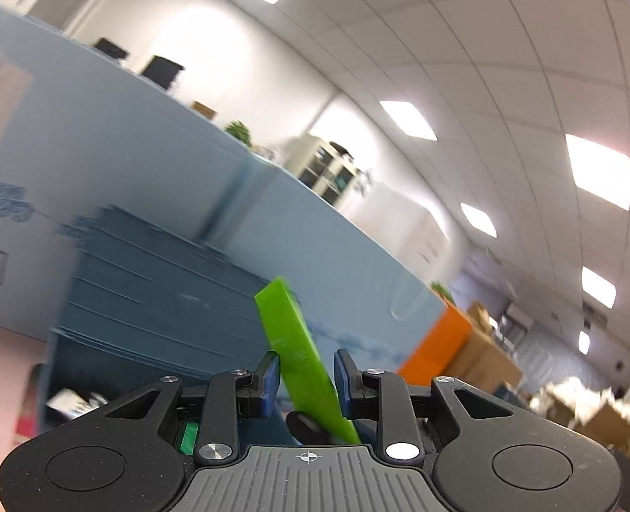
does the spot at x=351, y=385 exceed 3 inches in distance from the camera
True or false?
True
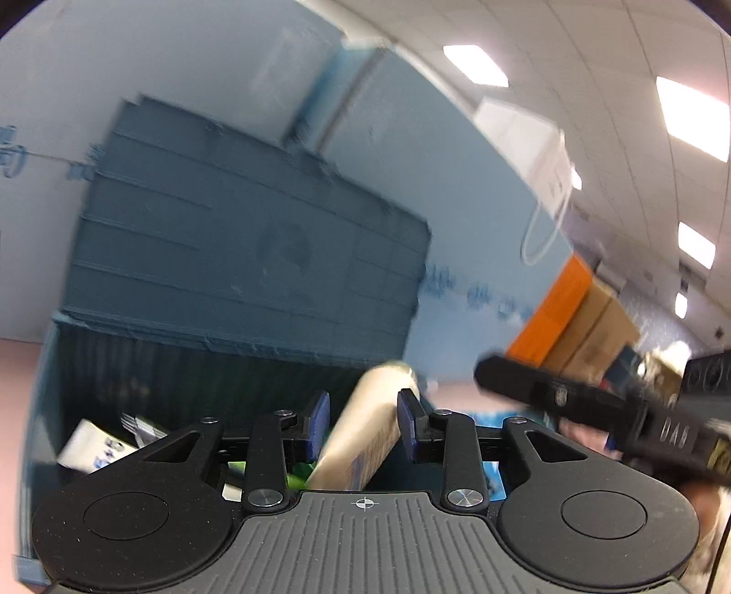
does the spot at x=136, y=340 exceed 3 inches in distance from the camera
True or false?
True
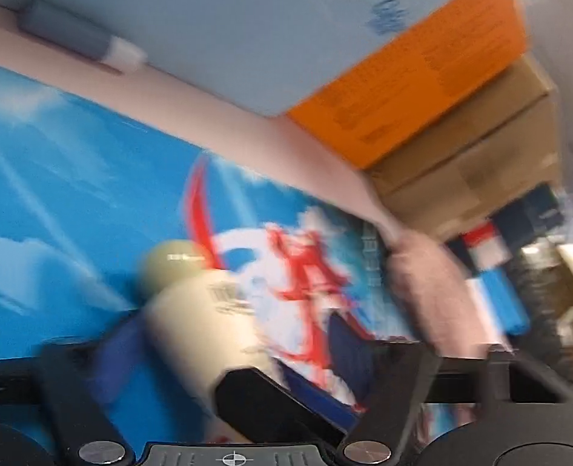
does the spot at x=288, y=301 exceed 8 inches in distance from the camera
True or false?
True
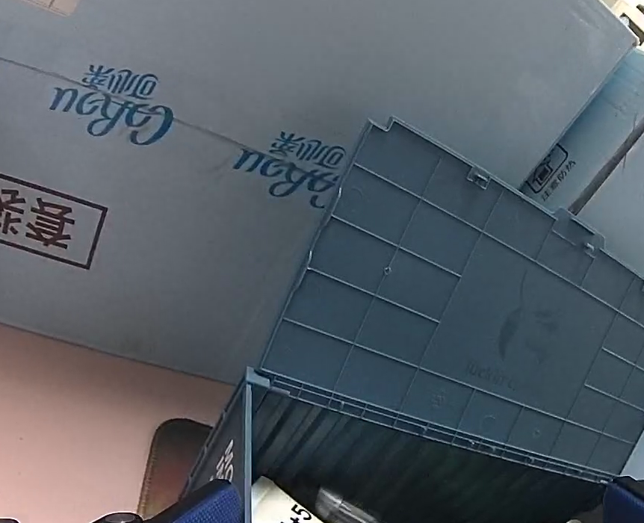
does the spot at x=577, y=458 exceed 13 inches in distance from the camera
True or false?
False
